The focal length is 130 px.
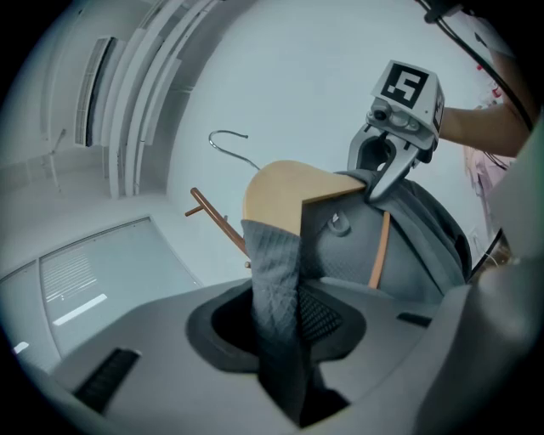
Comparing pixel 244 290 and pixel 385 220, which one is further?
pixel 385 220

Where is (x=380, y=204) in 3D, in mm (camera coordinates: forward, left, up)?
(140, -141, 16)

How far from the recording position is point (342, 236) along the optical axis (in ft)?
0.414

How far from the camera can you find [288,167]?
0.121 m

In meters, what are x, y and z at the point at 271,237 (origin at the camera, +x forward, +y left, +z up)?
(0.095, 0.001, -0.016)

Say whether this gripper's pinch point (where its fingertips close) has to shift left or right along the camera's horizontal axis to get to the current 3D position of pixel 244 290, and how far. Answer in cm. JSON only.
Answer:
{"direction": "left", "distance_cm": 2.7}

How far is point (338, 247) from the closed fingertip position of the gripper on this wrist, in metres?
0.066

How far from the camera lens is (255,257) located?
8.8cm

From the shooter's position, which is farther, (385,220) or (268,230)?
(385,220)

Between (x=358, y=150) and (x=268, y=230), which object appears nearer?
(x=268, y=230)

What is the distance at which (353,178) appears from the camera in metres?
0.145

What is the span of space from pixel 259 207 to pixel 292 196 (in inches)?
1.24

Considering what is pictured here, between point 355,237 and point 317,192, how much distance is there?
6.8cm

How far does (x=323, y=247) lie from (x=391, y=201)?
122 mm

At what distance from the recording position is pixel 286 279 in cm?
8.1

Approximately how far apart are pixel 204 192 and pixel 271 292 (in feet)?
2.786

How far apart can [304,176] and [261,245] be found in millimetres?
80

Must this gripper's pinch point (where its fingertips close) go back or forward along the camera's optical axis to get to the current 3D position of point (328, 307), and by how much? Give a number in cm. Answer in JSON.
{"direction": "back", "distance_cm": 5.0}

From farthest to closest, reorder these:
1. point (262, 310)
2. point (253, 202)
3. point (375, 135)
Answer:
point (375, 135), point (253, 202), point (262, 310)

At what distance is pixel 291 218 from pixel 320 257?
0.053m

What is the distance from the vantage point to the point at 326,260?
120mm

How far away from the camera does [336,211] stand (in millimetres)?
137

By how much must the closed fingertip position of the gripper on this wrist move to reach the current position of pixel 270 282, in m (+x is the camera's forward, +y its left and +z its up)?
(-0.031, 0.010, 0.010)

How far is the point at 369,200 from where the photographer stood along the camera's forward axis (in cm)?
14.2

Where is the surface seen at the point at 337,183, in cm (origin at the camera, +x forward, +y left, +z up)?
(13.2, -7.1, 3.6)

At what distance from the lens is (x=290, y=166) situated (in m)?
0.122

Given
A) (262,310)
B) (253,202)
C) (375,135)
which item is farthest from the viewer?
(375,135)
